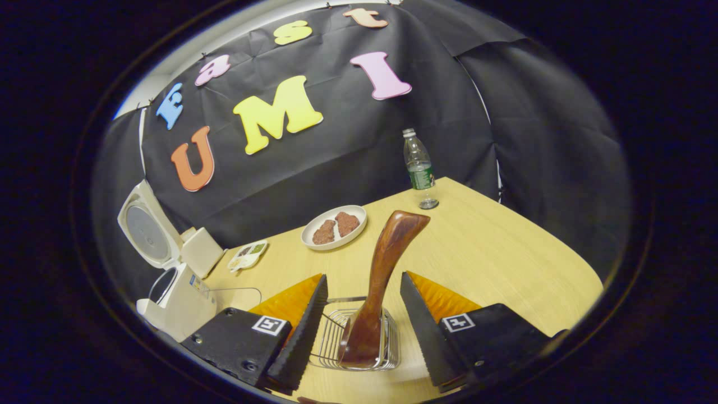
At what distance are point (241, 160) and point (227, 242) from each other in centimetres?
45.6

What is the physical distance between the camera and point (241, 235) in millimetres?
696

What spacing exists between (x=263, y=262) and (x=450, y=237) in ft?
1.69

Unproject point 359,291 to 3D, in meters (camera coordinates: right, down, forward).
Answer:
(-0.001, 0.165, 0.275)

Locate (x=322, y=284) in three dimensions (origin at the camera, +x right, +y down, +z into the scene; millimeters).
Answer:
(-29, 69, 124)

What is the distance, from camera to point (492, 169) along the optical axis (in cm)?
72.8

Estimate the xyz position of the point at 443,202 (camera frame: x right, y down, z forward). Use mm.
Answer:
(237, -11, 468)

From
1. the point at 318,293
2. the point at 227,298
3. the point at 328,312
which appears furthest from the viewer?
the point at 227,298

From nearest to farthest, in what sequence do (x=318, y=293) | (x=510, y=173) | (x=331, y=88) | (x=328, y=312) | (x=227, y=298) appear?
1. (x=318, y=293)
2. (x=328, y=312)
3. (x=227, y=298)
4. (x=331, y=88)
5. (x=510, y=173)

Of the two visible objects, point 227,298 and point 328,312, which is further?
point 227,298

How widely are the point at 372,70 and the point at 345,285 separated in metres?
0.82

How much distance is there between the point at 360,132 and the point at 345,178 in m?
0.21

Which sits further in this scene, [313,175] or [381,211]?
[313,175]

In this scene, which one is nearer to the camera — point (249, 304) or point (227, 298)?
point (249, 304)

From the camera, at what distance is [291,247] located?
1.678 feet

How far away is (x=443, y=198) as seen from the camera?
48.3 centimetres

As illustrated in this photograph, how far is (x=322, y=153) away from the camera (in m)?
0.65

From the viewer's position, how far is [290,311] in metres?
0.08

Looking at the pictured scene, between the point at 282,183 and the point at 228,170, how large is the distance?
27.8cm

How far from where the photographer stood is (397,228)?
112 mm

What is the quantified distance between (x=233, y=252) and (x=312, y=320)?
0.75 metres

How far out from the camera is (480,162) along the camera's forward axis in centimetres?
71.7

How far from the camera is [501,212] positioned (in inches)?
12.76
